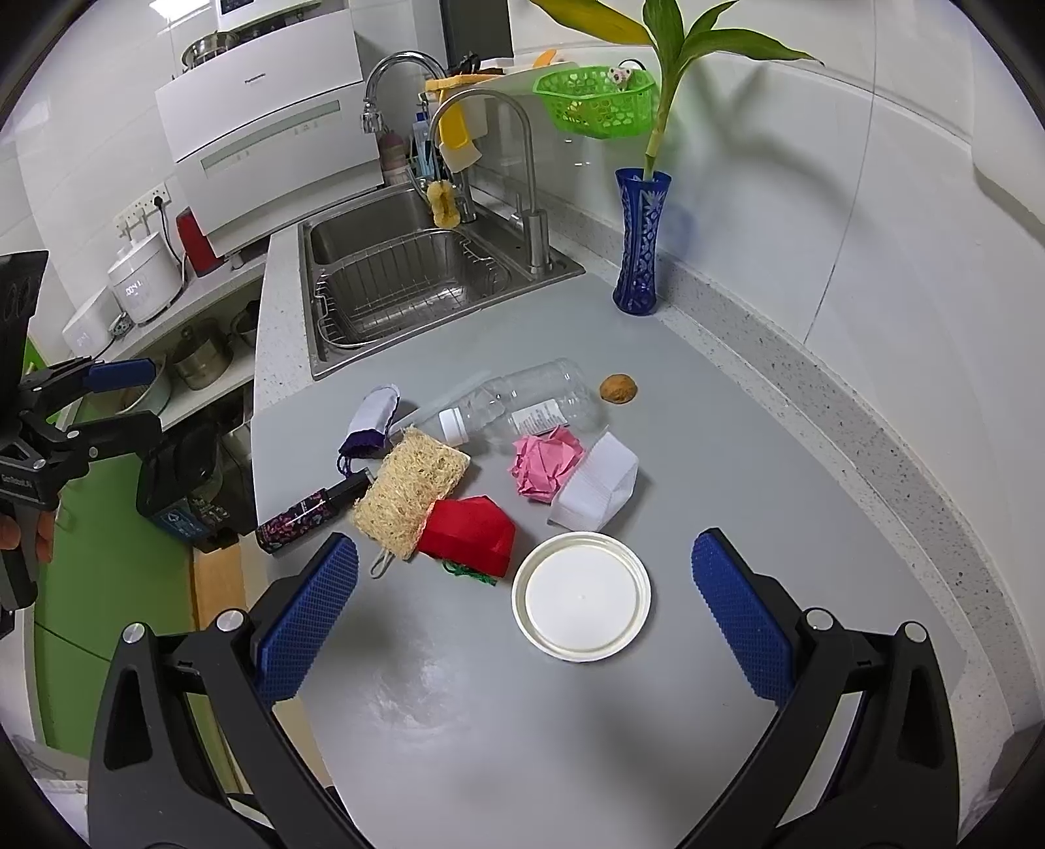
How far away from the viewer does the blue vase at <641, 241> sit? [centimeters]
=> around 40.2 cm
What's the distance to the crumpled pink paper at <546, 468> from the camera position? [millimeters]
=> around 306 mm
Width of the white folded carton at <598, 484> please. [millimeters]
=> around 46 mm
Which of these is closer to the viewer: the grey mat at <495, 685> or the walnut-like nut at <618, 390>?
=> the grey mat
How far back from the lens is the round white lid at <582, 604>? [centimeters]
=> around 26.1 cm
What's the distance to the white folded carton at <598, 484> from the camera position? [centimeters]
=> around 28.5 cm
